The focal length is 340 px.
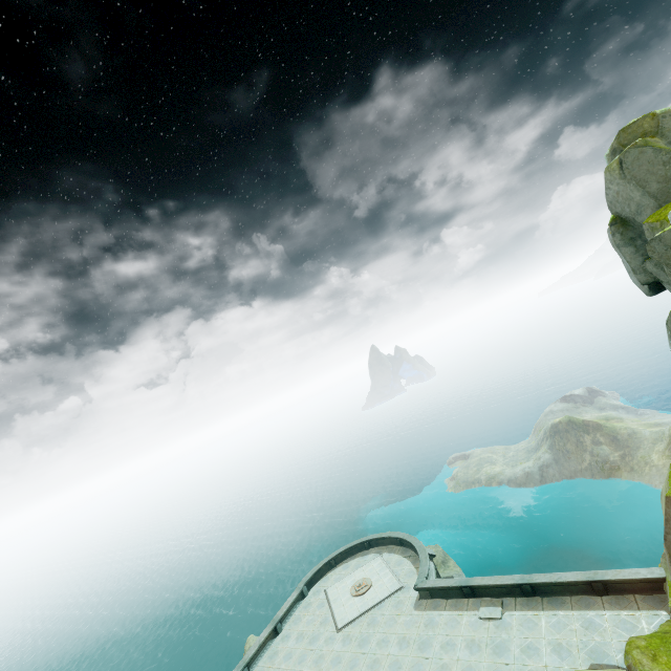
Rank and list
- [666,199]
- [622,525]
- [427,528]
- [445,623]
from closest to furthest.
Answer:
[666,199], [445,623], [622,525], [427,528]

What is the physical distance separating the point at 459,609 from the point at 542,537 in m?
31.8

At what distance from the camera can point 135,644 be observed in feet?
229

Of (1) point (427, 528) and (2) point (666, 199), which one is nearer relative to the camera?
(2) point (666, 199)

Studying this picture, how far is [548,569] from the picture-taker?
4109cm

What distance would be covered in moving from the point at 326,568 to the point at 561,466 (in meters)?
38.3

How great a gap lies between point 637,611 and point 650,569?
221 cm

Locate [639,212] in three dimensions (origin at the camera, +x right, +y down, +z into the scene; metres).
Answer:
(10.94, -4.44, 12.09)

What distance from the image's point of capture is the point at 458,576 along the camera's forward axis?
3544 cm

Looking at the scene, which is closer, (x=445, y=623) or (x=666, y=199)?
(x=666, y=199)

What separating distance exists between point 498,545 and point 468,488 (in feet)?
43.4

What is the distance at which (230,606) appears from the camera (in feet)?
236

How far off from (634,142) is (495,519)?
176 ft

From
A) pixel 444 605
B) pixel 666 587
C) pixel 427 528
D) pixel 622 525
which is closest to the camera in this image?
pixel 666 587

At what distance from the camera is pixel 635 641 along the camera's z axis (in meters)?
14.6

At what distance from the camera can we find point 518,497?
167 feet

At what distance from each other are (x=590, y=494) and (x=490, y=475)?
1466 centimetres

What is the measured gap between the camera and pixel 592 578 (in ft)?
60.4

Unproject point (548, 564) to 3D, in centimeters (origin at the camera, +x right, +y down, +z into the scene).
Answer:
(2647, 2842, 4162)

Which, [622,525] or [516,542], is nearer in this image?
[622,525]

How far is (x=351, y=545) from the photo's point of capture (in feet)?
109

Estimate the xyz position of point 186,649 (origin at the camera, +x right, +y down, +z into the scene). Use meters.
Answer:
(-25.37, 53.32, 56.97)

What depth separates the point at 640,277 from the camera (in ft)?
42.1
